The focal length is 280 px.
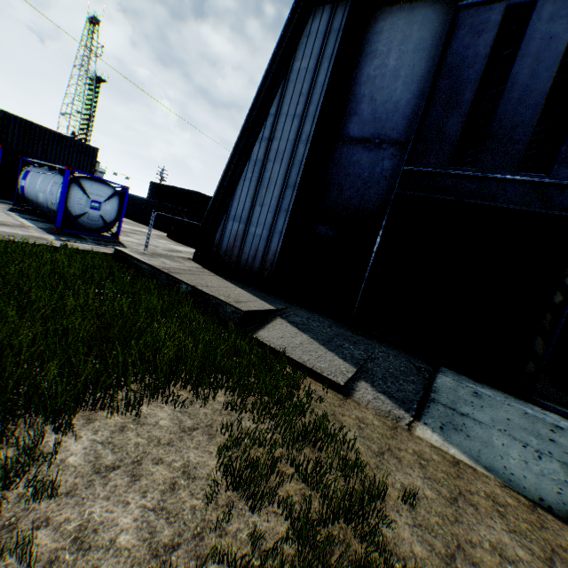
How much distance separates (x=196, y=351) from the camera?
520 centimetres

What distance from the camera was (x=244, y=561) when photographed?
2.38m

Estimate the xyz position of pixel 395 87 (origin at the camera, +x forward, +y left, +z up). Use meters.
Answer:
(9.33, -3.66, 6.46)

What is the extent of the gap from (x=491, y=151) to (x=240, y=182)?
8.75m

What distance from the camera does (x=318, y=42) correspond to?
1039cm

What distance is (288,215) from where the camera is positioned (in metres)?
10.8

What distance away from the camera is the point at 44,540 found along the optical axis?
6.99ft

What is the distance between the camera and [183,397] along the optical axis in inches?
168

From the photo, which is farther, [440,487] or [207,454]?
[440,487]

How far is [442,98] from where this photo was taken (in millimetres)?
8000

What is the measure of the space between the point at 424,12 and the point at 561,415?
1188cm

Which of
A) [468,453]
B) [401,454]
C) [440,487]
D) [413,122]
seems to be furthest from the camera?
[413,122]

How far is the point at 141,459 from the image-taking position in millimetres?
3035

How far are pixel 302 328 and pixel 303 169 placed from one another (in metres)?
5.87

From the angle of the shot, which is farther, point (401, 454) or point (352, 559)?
point (401, 454)

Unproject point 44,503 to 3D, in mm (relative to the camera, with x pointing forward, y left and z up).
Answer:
(2365, 1992, -1829)

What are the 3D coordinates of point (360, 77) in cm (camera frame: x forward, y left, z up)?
(998, -270, 725)

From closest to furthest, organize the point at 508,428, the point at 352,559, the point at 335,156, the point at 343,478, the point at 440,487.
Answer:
the point at 352,559, the point at 343,478, the point at 440,487, the point at 508,428, the point at 335,156

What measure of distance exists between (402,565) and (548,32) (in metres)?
10.9

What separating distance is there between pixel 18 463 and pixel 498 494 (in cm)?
587

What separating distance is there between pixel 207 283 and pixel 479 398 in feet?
25.7

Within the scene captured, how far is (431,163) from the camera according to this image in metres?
8.08

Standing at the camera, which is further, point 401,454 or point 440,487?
point 401,454
